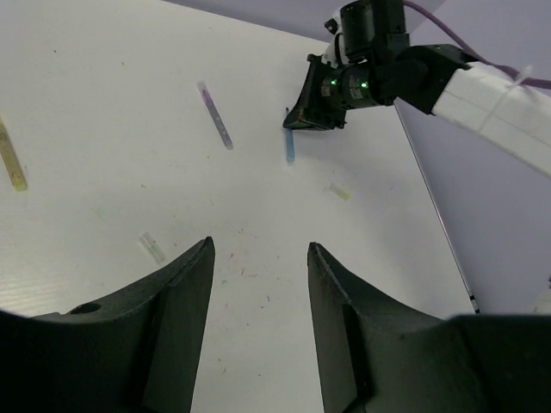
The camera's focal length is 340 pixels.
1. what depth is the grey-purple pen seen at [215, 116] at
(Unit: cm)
53.3 centimeters
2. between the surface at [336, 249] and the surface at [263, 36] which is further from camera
the surface at [263, 36]
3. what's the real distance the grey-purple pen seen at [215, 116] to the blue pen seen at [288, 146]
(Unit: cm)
13.6 centimeters
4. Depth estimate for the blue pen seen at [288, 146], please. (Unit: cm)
59.0 centimeters
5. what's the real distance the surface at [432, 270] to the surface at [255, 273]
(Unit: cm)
39.0 centimeters
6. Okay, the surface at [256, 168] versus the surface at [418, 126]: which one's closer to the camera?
the surface at [256, 168]
